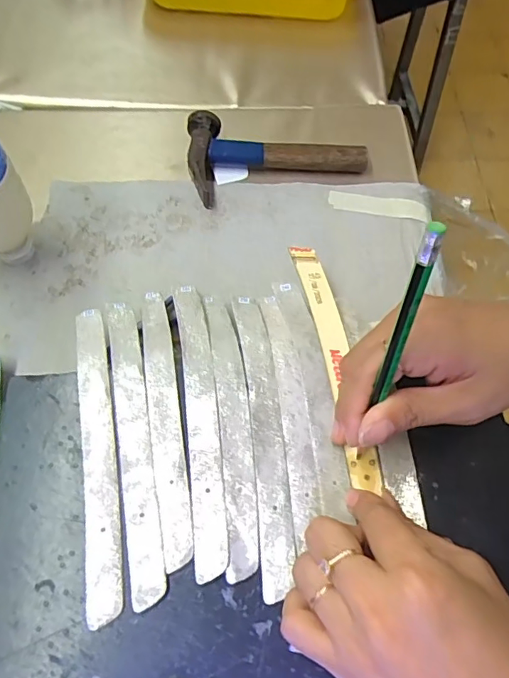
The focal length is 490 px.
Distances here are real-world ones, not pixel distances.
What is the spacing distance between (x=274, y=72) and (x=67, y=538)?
0.477m

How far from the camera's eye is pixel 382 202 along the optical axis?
0.428 meters

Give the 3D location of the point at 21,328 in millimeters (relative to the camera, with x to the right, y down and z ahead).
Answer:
(-175, -8, 369)

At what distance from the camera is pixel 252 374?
12.06 inches

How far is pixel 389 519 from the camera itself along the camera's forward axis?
22.7 centimetres

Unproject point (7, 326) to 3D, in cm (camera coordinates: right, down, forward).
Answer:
(-18.5, -0.9, 36.9)

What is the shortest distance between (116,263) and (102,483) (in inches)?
7.42

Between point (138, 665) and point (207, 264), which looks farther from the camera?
point (207, 264)

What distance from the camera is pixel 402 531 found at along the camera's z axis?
8.61 inches

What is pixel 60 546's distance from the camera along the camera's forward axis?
10.34 inches

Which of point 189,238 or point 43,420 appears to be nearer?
point 43,420

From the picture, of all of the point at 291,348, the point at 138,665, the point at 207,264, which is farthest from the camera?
the point at 207,264

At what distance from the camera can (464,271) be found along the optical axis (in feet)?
1.965

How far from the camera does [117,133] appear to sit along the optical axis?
455mm

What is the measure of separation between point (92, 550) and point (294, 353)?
0.161m

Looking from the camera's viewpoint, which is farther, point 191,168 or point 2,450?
point 191,168

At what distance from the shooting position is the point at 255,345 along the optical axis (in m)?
0.318

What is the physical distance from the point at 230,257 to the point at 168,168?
11.0 cm

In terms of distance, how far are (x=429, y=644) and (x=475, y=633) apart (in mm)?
19

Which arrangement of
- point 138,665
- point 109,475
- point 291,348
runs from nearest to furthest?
point 138,665 → point 109,475 → point 291,348

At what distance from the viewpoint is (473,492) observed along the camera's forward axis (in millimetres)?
285

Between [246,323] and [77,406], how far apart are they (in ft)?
0.389

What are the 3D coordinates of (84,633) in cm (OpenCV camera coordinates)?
(-8.4, 14.7, 24.5)
